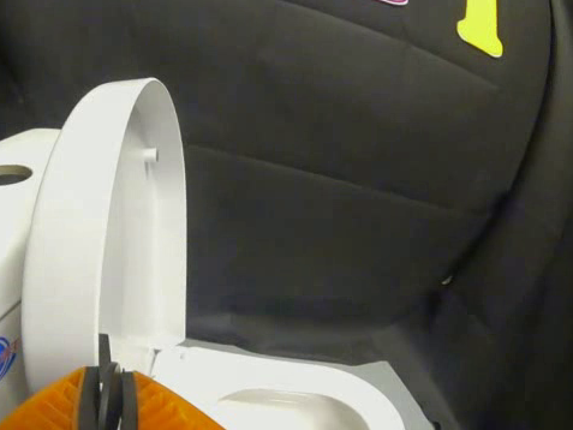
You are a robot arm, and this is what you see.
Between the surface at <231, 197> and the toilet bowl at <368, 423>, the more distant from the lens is the surface at <231, 197>.
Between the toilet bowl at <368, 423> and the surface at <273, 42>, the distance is 76 centimetres.
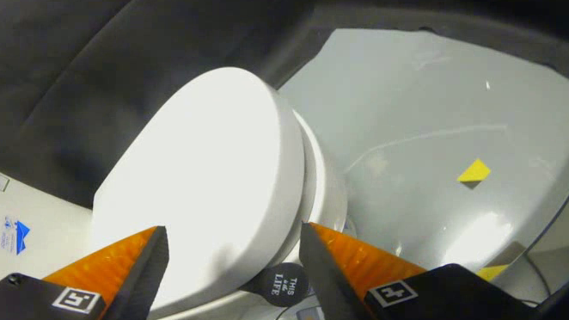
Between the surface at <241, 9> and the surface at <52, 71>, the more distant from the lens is the surface at <241, 9>.
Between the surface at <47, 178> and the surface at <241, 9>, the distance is 93 centimetres.
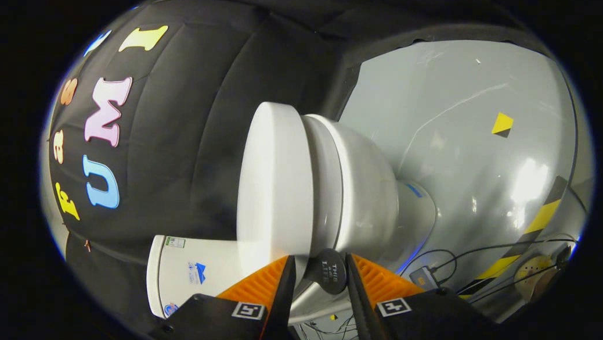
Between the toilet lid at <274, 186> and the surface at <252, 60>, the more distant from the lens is the surface at <252, 60>.
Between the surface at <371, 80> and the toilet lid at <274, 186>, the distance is 75 centimetres.
